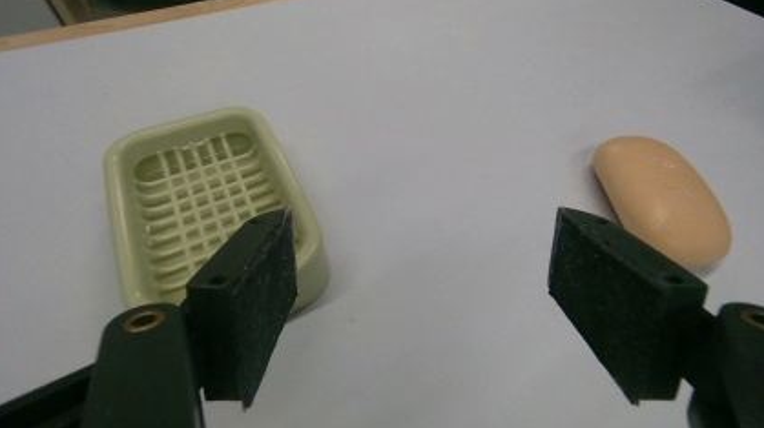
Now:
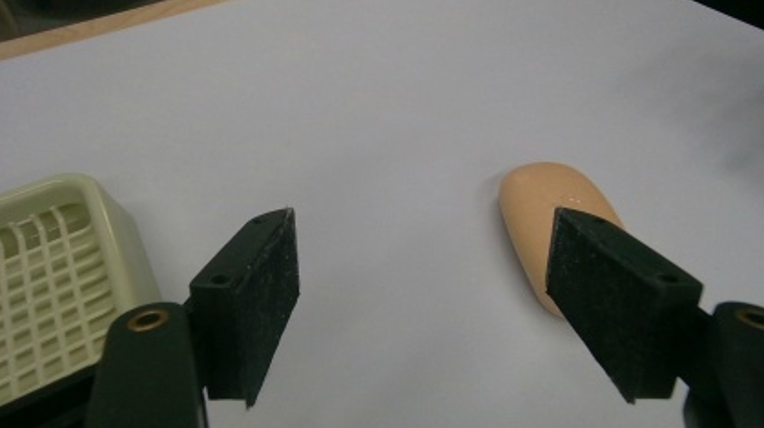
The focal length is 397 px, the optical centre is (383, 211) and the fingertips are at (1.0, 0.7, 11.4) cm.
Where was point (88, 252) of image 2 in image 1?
[252, 171]
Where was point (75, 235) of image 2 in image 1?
[239, 158]
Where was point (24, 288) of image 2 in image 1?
[206, 193]
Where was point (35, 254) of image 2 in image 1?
[209, 169]
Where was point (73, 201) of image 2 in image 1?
[239, 130]
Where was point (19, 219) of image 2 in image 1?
[196, 140]
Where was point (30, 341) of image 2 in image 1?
[217, 231]
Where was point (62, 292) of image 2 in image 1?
[236, 198]
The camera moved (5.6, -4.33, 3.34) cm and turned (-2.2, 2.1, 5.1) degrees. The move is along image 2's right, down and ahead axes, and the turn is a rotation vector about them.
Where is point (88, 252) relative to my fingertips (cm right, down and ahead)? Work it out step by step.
Same point in image 1: (252, 171)
Lens distortion: small
Without the rotation = (252, 171) rotated by (2.2, -2.1, -5.1) degrees = (231, 168)
Parallax in x = 231 - 88 = 143 px
Pixels from centre = 231 - 383 = -152 px
Depth = (focal length * move right - pixels from centre * move ahead) / parallax = (397 * 5.6 - (-152) * 3.34) / 143 = (2223.2 - (-507.68)) / 143 = 2730.88 / 143 = 19.1 cm
Right of the camera = (x - centre x) * depth / focal length = (88 - 383) * 19.1 / 397 = -14.2 cm
Down from the camera = (y - centre y) * depth / focal length = (252 - 211) * 19.1 / 397 = 2.0 cm
Offset = (right, down, depth) - fingertips = (-14.2, 2.0, 19.1) - (1.0, 0.7, 11.4) = (-15.2, 1.3, 7.7) cm
Is that point where the fingertips would close? no
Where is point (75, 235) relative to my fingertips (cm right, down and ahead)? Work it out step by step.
Same point in image 1: (239, 158)
Lens distortion: small
Without the rotation = (239, 158) rotated by (2.2, -2.1, -5.1) degrees = (217, 155)
Parallax in x = 217 - 75 = 142 px
Pixels from centre = 217 - 383 = -166 px
Depth = (focal length * move right - pixels from centre * move ahead) / parallax = (397 * 5.6 - (-166) * 3.34) / 142 = (2223.2 - (-554.44)) / 142 = 2777.64 / 142 = 19.6 cm
Right of the camera ~ -15.4 cm
Down from the camera ~ 1.2 cm
Offset = (right, down, depth) - fingertips = (-15.4, 1.2, 19.6) - (1.0, 0.7, 11.4) = (-16.4, 0.5, 8.2) cm
Is that point where the fingertips would close? no
